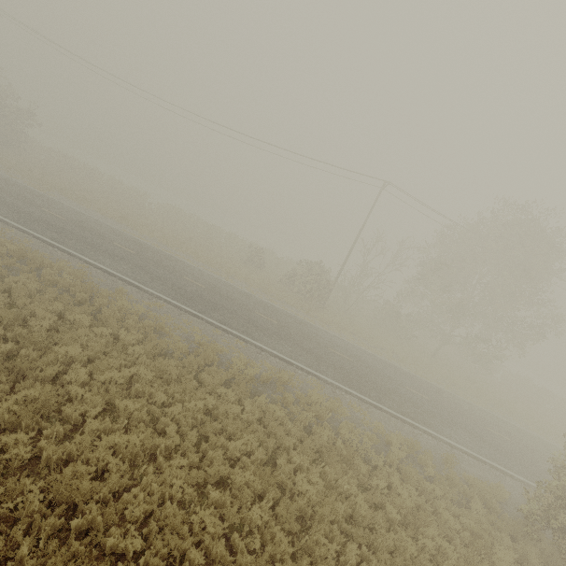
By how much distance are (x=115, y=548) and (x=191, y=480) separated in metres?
1.91

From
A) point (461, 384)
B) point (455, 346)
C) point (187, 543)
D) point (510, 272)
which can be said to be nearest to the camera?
point (187, 543)

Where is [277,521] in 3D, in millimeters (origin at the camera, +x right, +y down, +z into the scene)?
(-120, 5561, 6830)

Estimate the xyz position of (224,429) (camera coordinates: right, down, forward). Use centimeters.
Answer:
(-177, 445, 897)

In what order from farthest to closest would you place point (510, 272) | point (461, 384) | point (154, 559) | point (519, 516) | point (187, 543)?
point (461, 384)
point (510, 272)
point (519, 516)
point (187, 543)
point (154, 559)

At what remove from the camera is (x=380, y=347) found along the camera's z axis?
24.1 m

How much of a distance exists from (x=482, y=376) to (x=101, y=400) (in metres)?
33.6

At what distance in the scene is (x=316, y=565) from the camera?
642cm

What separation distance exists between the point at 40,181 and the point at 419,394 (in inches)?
1276

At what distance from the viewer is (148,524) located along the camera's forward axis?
585 centimetres

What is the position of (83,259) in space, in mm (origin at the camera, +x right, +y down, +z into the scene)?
(-10118, -1172, 15224)

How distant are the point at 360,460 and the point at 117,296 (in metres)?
11.8

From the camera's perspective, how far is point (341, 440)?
32.6 ft

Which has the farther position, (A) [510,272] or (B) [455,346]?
(B) [455,346]

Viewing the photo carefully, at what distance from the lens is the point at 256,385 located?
38.1 ft

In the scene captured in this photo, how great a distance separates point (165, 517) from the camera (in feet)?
19.8

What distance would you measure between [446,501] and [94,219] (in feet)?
84.3

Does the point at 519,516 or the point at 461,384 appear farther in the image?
the point at 461,384

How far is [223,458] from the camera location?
305 inches

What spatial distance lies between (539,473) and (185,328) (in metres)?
18.7

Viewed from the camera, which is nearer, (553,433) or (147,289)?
(147,289)

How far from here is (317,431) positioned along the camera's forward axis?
10.2 meters

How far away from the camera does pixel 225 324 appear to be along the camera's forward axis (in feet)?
49.7
